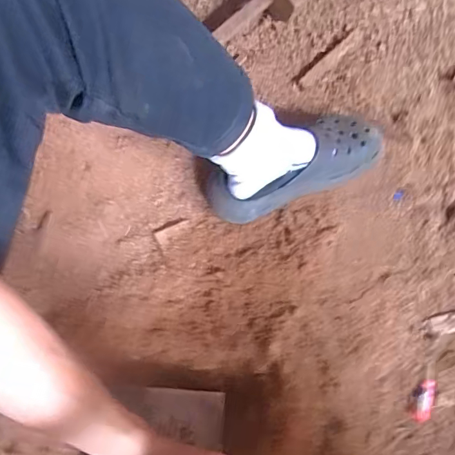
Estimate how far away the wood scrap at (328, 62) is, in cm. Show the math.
Edge pixels: (297, 86), (360, 32)
Physical span ≈ 13.2 cm
Apparent span = √((360 − 297)² + (86 − 32)²) = 83 px
Focal length ≈ 440 px
Depth = focal length × physical span / apparent span = 440 × 13.2 / 83 = 70.0 cm
